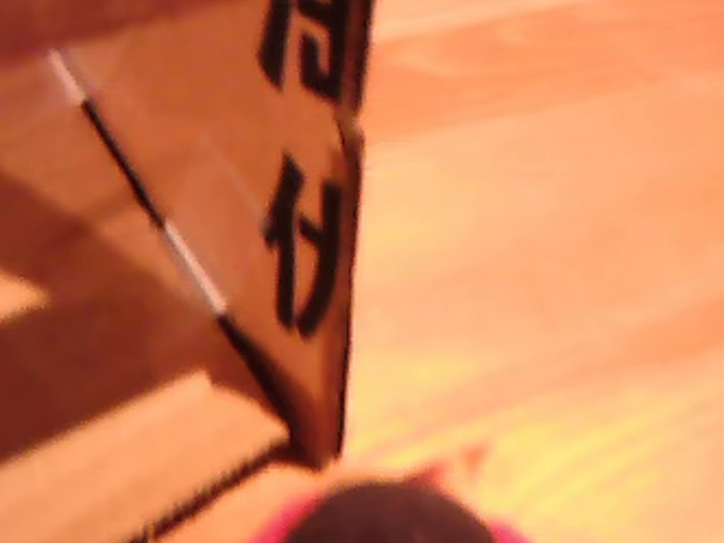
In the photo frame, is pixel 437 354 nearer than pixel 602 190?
Yes

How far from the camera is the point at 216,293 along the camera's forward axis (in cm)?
19.3

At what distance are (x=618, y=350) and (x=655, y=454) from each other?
0.03 meters

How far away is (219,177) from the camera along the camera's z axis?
16.9 centimetres

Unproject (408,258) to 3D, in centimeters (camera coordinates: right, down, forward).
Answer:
(1.1, -0.3, 23.3)

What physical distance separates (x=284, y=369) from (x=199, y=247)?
2.9 cm

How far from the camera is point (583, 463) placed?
0.634 feet

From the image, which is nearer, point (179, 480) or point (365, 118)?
point (179, 480)

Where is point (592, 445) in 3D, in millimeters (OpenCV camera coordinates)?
(47, 35, 196)

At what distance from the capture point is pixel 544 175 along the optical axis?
0.26m

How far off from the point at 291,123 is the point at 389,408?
3.02 inches

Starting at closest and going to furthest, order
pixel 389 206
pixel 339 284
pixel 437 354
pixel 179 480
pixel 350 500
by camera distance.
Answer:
pixel 350 500, pixel 339 284, pixel 179 480, pixel 437 354, pixel 389 206

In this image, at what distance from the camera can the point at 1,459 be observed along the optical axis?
0.18m

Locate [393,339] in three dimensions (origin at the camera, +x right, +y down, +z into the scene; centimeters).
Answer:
(0.7, 1.5, 21.4)

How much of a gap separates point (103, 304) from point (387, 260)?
0.224ft

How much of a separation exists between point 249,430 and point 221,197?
0.153ft

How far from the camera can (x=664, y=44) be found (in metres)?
0.31

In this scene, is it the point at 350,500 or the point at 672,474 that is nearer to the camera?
the point at 350,500

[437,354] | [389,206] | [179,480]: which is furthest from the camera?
[389,206]

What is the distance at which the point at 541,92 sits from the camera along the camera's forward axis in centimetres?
28.8

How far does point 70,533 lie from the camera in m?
0.17

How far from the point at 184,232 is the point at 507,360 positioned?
0.07m

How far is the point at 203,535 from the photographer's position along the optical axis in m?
0.18
